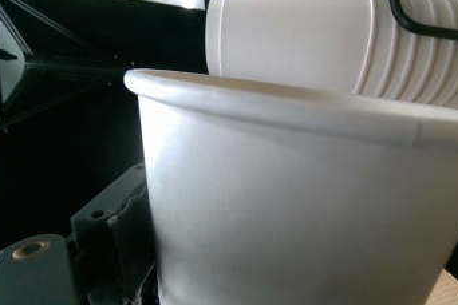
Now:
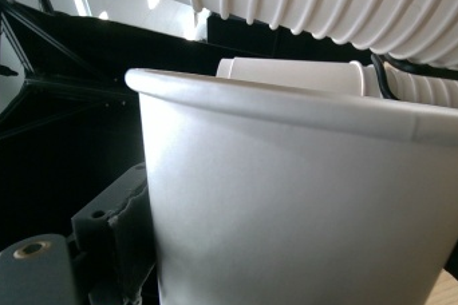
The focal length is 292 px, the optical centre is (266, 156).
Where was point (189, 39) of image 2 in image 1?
[187, 7]
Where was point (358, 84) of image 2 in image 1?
[367, 13]
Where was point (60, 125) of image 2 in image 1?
[66, 107]
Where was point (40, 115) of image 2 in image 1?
[45, 99]
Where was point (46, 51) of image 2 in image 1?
[42, 32]
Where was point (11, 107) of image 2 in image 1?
[16, 92]
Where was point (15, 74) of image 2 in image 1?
[14, 58]
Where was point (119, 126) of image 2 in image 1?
[124, 104]
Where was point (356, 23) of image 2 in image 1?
out of view
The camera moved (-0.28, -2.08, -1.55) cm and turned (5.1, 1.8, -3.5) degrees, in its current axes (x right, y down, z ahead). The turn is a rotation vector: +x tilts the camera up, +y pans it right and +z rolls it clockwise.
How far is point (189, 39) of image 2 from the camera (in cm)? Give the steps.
Same point in image 1: (187, 7)
Lens distortion: small
Without the rotation = (187, 7) rotated by (-5.1, -1.8, 3.5) degrees = (189, 33)
Parallax in y = 33 - 39 = -6 px, too small to triangulate
Estimated depth ≈ 135.9 cm
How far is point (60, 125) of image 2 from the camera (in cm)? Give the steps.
Same point in image 1: (66, 107)
Lens distortion: small
Without the rotation = (66, 107) rotated by (-5.1, -1.8, 3.5) degrees = (58, 120)
Parallax in y = 120 - 125 = -5 px, too small to triangulate
Estimated depth ≈ 135.8 cm
